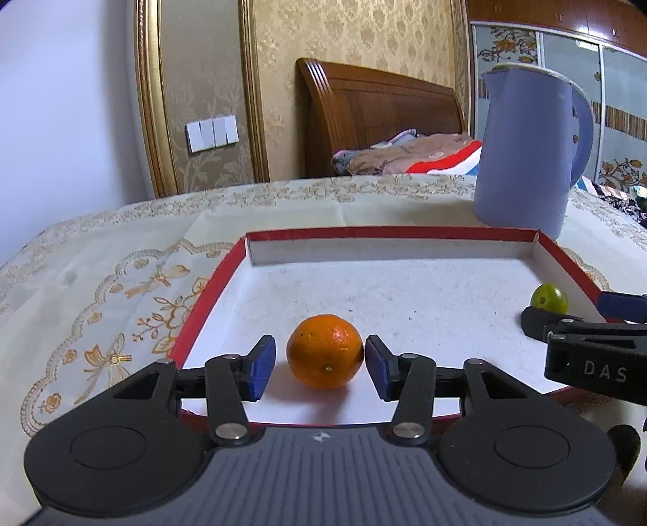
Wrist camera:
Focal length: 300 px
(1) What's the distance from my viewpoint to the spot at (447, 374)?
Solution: 9.3 centimetres
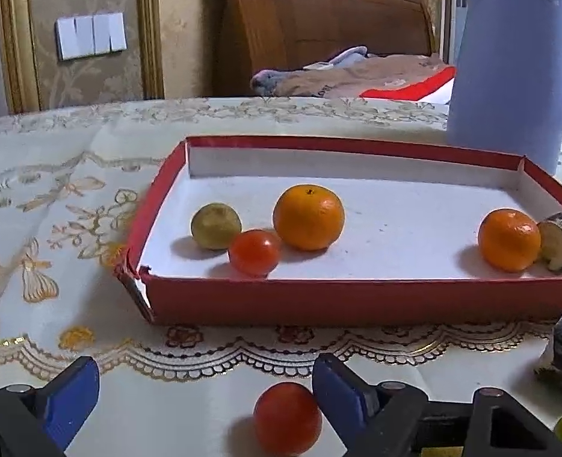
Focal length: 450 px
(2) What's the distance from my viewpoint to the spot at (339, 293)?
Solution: 19.7 centimetres
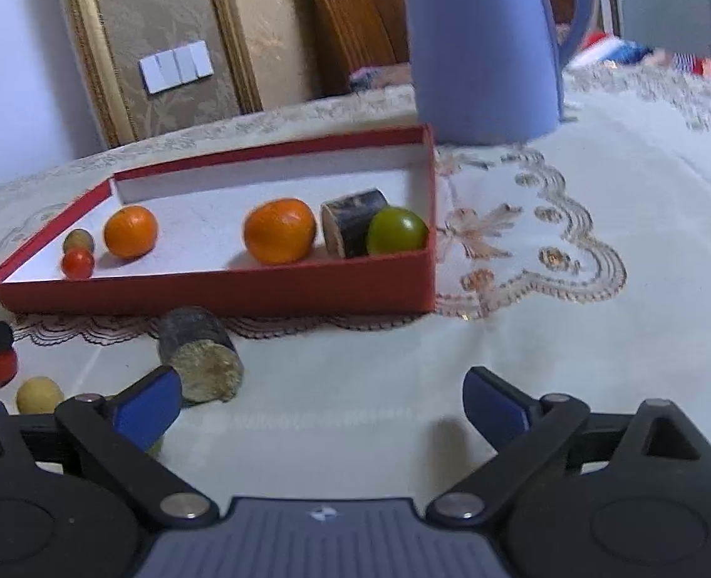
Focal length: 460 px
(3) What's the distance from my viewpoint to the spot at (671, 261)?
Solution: 21.1 centimetres
